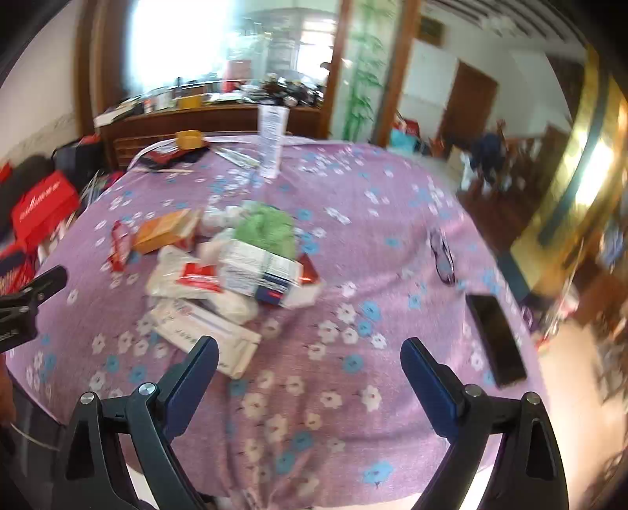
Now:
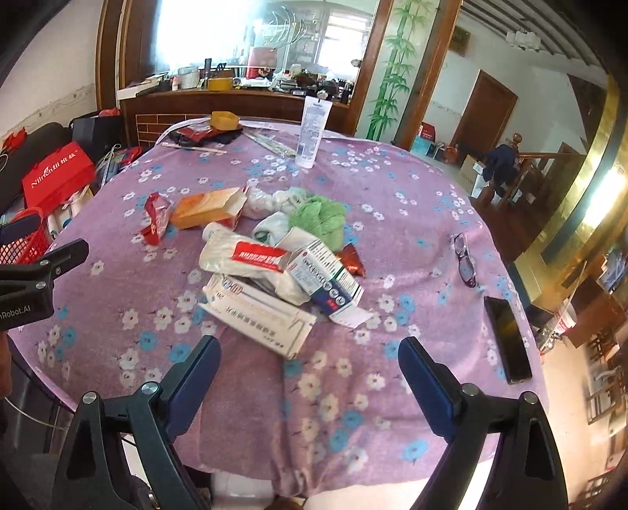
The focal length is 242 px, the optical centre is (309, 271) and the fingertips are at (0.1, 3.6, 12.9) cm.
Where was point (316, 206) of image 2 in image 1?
[256, 219]
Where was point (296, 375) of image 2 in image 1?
[241, 395]
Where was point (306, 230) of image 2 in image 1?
[251, 245]
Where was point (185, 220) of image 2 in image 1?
[146, 245]
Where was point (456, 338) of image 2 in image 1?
[432, 343]
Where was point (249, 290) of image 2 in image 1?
[197, 311]
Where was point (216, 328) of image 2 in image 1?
[167, 350]
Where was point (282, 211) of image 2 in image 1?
[233, 227]
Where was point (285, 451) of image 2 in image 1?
[230, 471]
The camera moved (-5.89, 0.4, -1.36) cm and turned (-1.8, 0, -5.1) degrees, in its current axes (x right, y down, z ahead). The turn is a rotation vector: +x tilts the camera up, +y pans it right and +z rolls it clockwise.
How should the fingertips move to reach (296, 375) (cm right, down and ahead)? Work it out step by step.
Match in image 1: (241, 395)
Lens distortion: too large to triangulate
Depth by eye ≈ 20.7 cm
Right of the camera ≈ -1.2 cm
Down from the camera ≈ 9.6 cm
Offset = (right, down, depth) - fingertips = (-1.2, 9.6, 20.7) - (0.1, 3.6, 12.9) = (-1.3, 6.0, 7.8) cm
Between the fingers? no
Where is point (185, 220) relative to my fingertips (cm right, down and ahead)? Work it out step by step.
Match in image 1: (146, 245)
Lens distortion: too large to triangulate
Depth by eye ≈ 29.5 cm
Right of the camera ≈ -17.0 cm
Down from the camera ≈ -7.0 cm
Offset = (right, down, depth) - fingertips = (-17.0, -7.0, 29.5) - (0.1, 3.6, 12.9) = (-17.1, -10.6, 16.6) cm
Between the fingers? no
